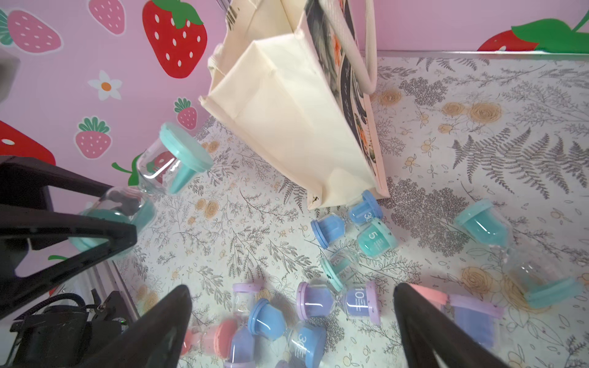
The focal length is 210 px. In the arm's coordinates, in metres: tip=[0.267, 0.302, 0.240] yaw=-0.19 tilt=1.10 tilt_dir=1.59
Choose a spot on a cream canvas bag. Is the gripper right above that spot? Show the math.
Cream canvas bag: pixel (293, 83)
Spot straight below the gripper: (357, 318)
Offset right in the picture ≈ -0.001 m
Offset up in the picture ≈ 0.165 m
Picture right, in the arm's axes = (cos(yaw), sin(yaw)) = (cos(-0.19), sin(-0.19)) = (0.982, -0.189)
Picture up, in the arm's axes = (-sin(yaw), cos(yaw)) = (0.189, 0.982)
Move = offset right * picture right + offset up * picture up = -0.001 * (0.982, -0.189) + 0.165 * (0.189, 0.982) = (0.030, 0.162) m
Goal = tip + move = (0.267, 0.302) + (0.030, 0.162) = (0.297, 0.464) m
Distance to move = sqrt(0.030^2 + 0.162^2) = 0.165 m
Lined up (within 0.02 m)? 0.165 >= 0.02, so no
